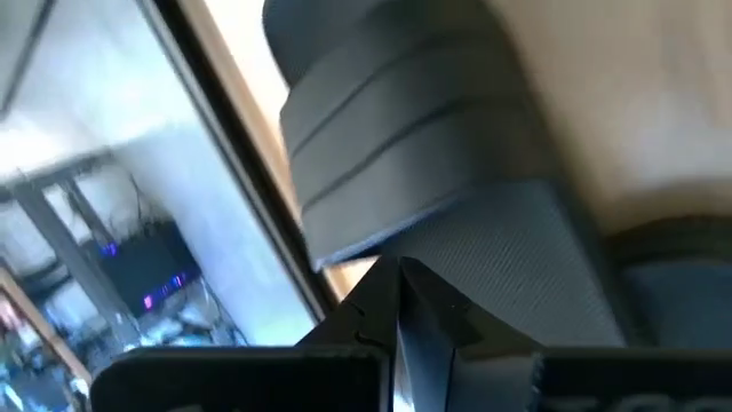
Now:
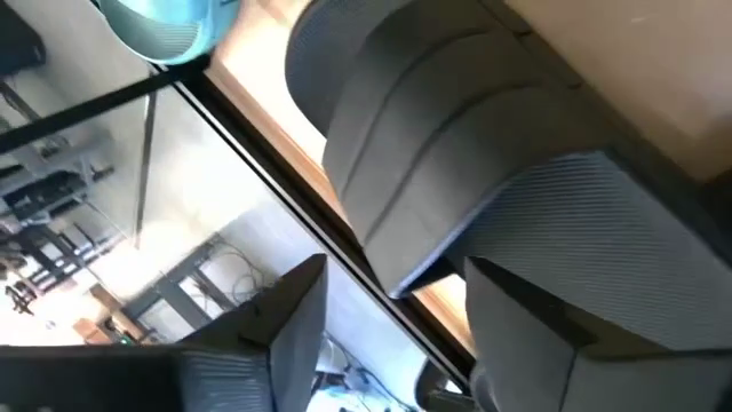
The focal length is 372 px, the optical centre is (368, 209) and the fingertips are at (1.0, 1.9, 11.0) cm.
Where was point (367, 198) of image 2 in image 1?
[318, 163]
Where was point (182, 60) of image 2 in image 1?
out of view
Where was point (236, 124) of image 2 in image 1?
[182, 34]
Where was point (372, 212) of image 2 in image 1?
[320, 182]
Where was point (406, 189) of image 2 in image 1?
[362, 168]
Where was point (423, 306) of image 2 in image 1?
[326, 281]
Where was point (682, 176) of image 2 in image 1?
[593, 225]
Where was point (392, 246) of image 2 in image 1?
[334, 220]
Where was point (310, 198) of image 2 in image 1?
[243, 142]
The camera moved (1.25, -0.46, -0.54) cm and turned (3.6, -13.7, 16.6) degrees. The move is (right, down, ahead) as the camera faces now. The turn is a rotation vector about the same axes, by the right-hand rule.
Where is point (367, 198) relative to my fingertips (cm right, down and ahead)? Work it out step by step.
In image 1: (318, 163)
Lens distortion: small
Without the rotation = (318, 163) rotated by (-3.6, 13.7, -16.6) degrees = (399, 190)
Disparity in x = 399 - 367 = 32 px
Pixels from centre = 399 - 368 = 31 px
Depth = (focal length * move right - pixels from centre * move ahead) / disparity = (372 * 1.25 - 31 * (-0.54)) / 32 = (465 - (-16.74)) / 32 = 481.74 / 32 = 15.1 cm
Right of the camera = (x - centre x) * depth / focal length = (367 - 368) * 15.1 / 372 = 0.0 cm
Down from the camera = (y - centre y) * depth / focal length = (198 - 209) * 15.1 / 372 = -0.4 cm
From the fingertips = (right, down, depth) - fingertips = (0.0, -0.4, 15.1) - (1.0, 1.9, 11.0) = (-1.0, -2.3, 4.1) cm
Between the fingers? no
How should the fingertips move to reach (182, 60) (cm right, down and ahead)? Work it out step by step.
In image 1: out of view, so can't triangulate
Depth by eye: about 23.7 cm
Right of the camera: about -12.0 cm
Down from the camera: about -9.6 cm
From the fingertips = (right, down, depth) - fingertips = (-12.0, -9.6, 23.7) - (1.0, 1.9, 11.0) = (-13.0, -11.5, 12.7) cm
Between the fingers? no
